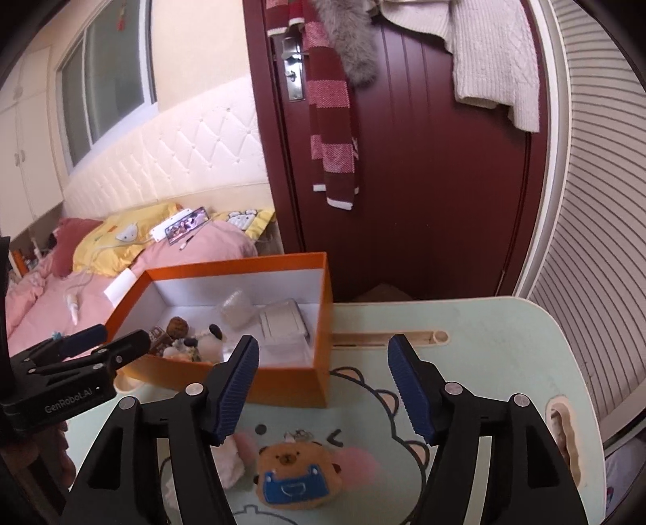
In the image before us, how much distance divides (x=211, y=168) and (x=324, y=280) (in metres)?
0.71

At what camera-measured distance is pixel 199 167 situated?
0.70m

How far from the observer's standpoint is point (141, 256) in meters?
0.65

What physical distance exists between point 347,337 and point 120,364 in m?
0.20

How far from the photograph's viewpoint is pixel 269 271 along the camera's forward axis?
250 mm

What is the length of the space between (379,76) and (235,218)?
0.56 meters

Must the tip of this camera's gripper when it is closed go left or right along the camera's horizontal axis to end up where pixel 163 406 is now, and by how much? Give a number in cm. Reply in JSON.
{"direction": "left", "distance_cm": 5.5}

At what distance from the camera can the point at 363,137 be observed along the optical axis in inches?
21.97

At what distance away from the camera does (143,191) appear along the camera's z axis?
816 mm

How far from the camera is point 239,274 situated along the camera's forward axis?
254 mm

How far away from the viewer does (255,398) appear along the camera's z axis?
175 millimetres

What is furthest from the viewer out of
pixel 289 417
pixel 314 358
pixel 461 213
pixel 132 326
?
pixel 461 213

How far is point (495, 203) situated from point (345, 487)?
72.5cm

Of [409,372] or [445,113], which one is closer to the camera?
[409,372]

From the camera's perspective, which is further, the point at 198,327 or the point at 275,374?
the point at 198,327

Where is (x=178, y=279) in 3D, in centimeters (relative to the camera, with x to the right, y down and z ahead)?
(-17.5, 0.6, 26.5)

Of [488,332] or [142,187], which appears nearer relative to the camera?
[488,332]

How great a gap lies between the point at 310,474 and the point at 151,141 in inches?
41.44

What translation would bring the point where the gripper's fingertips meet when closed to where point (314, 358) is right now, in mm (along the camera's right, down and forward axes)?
(-6, 13, 13)

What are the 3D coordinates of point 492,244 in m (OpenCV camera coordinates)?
(0.517, -0.091, 0.626)

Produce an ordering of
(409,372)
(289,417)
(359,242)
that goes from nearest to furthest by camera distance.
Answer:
(409,372) → (289,417) → (359,242)

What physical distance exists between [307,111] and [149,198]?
758 millimetres

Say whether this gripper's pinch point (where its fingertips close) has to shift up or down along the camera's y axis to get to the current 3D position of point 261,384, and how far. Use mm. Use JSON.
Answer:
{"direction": "down", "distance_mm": 39}

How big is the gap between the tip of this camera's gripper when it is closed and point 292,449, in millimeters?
79

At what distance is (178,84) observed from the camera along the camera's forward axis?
0.53m

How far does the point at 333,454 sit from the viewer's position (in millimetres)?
147

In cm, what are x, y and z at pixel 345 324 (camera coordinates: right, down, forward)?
(2.3, 5.0, 24.8)
